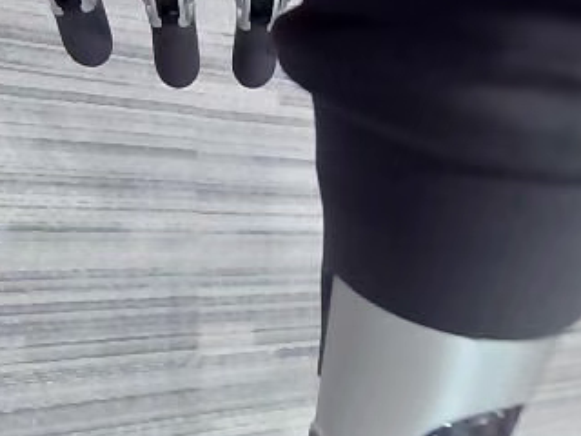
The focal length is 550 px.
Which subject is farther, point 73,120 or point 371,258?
point 73,120

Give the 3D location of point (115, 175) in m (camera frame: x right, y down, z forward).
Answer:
(-0.185, -0.045, 0.572)

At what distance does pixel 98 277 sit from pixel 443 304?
0.542 metres

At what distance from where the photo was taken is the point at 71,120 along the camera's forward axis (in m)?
0.551

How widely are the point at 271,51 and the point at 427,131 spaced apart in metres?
0.118

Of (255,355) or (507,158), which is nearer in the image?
(507,158)

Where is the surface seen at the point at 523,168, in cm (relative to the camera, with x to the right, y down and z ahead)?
(2.6, -0.6, 6.1)

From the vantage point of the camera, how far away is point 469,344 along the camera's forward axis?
75 mm

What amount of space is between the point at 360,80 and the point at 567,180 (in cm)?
2.6

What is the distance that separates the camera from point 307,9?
65 mm

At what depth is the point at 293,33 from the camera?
0.217 ft

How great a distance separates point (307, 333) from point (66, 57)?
1.351 ft

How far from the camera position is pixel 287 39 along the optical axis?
2.64 inches

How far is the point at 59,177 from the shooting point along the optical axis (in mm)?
547

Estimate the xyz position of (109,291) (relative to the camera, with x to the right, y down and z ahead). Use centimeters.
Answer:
(-18.6, 7.4, 57.2)

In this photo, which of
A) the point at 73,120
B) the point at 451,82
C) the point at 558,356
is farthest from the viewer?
the point at 558,356

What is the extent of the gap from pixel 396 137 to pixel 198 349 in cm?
58.4

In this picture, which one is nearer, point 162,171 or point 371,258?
point 371,258

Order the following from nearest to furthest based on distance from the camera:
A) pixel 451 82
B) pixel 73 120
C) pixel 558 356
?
pixel 451 82 < pixel 73 120 < pixel 558 356

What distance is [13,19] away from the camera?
524 millimetres

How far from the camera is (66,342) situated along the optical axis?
0.556 metres

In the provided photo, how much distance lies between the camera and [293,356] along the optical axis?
66.5 cm
